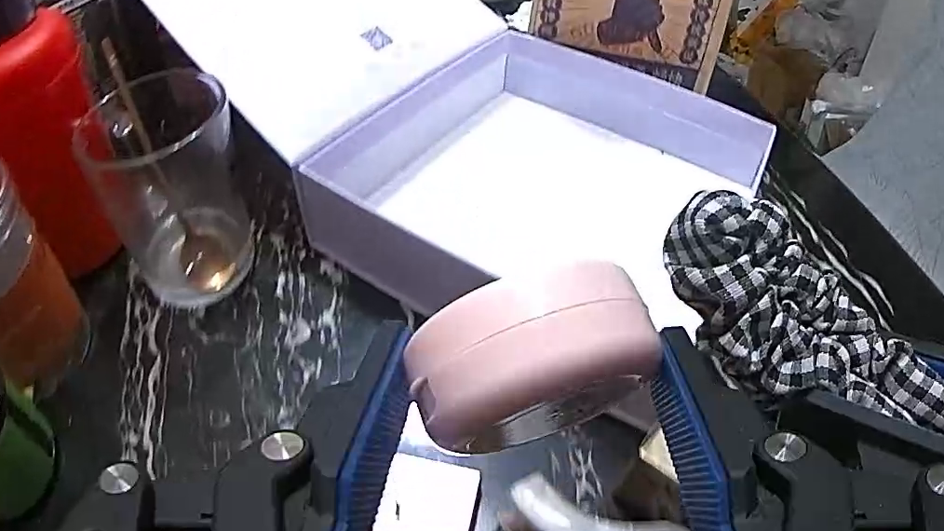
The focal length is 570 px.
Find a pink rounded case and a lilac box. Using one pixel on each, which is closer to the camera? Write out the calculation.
Pink rounded case: at (521, 358), depth ~ 8.9 cm
Lilac box: at (454, 152), depth ~ 40.4 cm
Depths: 8.9 < 40.4
Closer: pink rounded case
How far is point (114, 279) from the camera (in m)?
0.284
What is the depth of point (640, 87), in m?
0.411
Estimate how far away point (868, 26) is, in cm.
190.8
